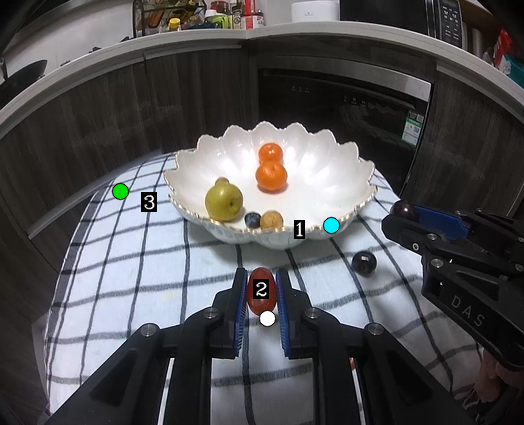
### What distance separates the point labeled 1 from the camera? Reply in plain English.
The distance from the camera to the point labeled 1 is 17.8 centimetres.

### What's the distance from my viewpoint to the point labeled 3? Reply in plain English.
Relative to the camera, the point labeled 3 sits at a depth of 33.3 centimetres.

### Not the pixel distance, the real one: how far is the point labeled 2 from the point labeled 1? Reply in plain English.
distance from the point labeled 2 to the point labeled 1 is roughly 10.4 centimetres

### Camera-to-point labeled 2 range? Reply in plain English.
The point labeled 2 is at a depth of 17.3 centimetres.

